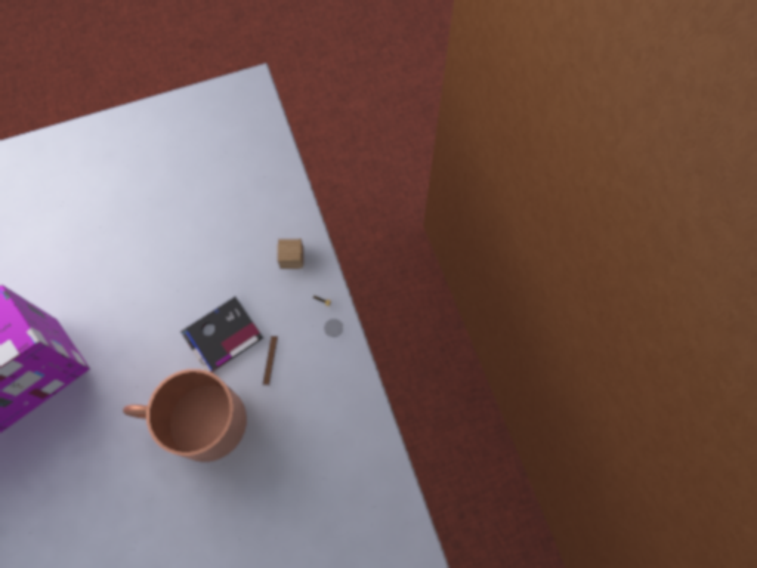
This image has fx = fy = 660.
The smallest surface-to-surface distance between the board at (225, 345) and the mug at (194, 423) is 1.0cm.
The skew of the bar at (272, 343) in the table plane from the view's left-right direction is 83 deg.
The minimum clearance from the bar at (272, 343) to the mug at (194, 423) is 2.9cm.
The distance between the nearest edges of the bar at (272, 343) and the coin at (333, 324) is 5.6cm.
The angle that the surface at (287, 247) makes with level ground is 0 deg.
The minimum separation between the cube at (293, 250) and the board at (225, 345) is 6.4cm.
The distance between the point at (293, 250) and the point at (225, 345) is 14.0cm.
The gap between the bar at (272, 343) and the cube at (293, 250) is 8.7cm.
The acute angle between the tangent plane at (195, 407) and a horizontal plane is 0 deg.
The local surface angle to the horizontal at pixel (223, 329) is 0 deg.
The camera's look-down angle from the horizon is 70 deg.
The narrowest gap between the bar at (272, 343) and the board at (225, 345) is 0.8cm.
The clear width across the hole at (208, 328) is 1.6cm.
